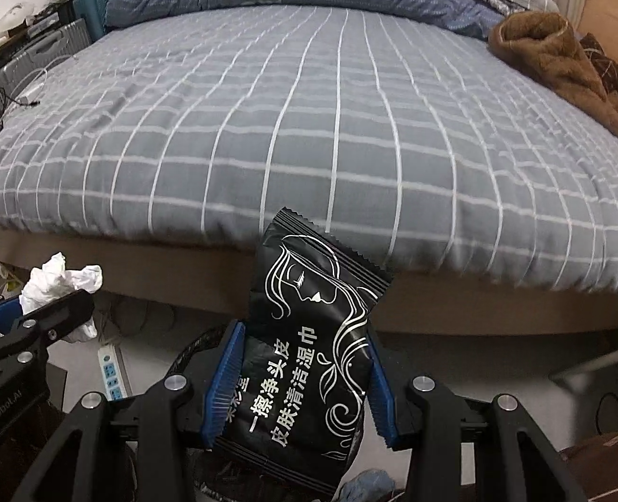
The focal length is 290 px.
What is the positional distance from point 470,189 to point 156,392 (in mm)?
247

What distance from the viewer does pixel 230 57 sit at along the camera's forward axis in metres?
0.35

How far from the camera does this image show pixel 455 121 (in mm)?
254

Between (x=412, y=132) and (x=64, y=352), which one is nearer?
(x=412, y=132)

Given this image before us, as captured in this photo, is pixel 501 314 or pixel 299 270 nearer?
pixel 299 270

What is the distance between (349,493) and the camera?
42.5 centimetres

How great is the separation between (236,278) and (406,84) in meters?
0.32

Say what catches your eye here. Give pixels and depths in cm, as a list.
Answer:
- power strip (112, 368): 55.5 cm

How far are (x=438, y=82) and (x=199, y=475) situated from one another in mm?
624

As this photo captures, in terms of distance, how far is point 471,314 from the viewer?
0.34 m

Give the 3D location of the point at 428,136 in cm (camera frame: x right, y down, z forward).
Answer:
(10.5, -10.0, 22.9)

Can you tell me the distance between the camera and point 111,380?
1.768 feet

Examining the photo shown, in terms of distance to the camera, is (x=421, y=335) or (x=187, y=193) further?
(x=421, y=335)

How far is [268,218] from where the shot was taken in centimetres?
21.7

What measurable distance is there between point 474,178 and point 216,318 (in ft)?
2.06

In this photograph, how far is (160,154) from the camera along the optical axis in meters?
0.22

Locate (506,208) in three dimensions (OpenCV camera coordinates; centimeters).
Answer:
(17.0, -3.7, 21.0)

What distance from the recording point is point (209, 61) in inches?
13.68
